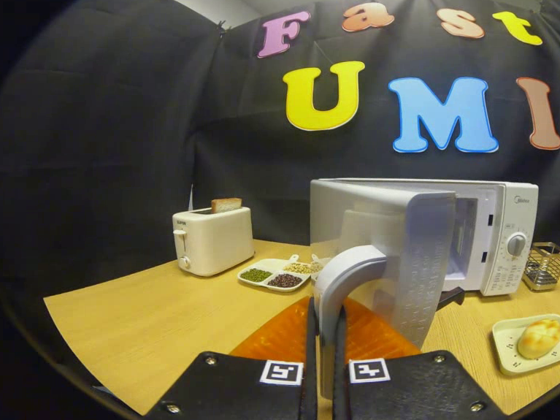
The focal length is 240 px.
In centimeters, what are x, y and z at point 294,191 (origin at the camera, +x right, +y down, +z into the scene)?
(4.9, -7.2, 82.0)

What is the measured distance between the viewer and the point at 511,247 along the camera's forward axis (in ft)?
0.792

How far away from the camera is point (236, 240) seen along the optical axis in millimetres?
621

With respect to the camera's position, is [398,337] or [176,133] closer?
[398,337]

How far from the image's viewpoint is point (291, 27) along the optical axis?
0.793m

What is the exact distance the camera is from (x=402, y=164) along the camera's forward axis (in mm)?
632

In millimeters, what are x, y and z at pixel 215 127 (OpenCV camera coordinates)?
(-301, -409, 976)

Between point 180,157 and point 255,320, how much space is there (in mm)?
870

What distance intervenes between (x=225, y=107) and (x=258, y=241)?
666mm

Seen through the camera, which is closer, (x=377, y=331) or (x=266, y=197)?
(x=377, y=331)

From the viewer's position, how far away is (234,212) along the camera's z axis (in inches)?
24.36

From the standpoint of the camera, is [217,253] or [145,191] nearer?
[217,253]

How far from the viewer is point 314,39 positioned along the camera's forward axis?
2.438ft

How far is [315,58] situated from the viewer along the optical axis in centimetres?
74.8

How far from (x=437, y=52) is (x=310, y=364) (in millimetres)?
956

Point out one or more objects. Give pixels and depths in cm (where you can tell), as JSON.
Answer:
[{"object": "microwave", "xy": [501, 231], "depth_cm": 25.5}, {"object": "bread roll", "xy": [539, 337]}, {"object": "wooden table", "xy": [143, 310], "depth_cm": 37.5}, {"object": "orange mat", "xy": [282, 337], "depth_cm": 9.4}, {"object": "toaster", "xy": [212, 242], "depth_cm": 55.0}, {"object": "wire basket", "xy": [543, 266]}]

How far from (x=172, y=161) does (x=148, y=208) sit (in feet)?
0.822

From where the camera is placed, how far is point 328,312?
10.9cm
